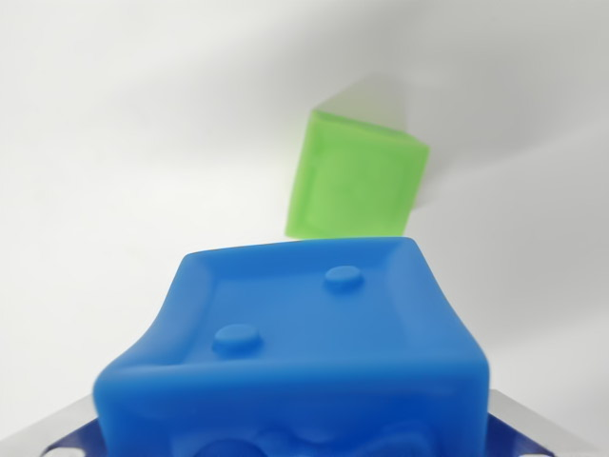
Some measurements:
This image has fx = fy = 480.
What distance separates pixel [41, 293] from the camera?
Answer: 285 mm.
What is the Euclidean distance between pixel [41, 293] and pixel [353, 24]?
Answer: 232 mm.
Of the two, pixel [353, 24] and pixel [563, 294], which is closest to the camera?
Answer: Pixel [353, 24].
Can you see whether pixel [552, 400] or pixel [225, 42] is farther from the camera?
Answer: Pixel [552, 400].
Depth estimate for pixel [378, 49], please.
Answer: 245 mm.
I'm wondering how far pixel [378, 49] is from pixel [563, 294].
Answer: 176 mm.
Quick check: how far is pixel [225, 42] from pixel [525, 249]?
Answer: 198 mm.
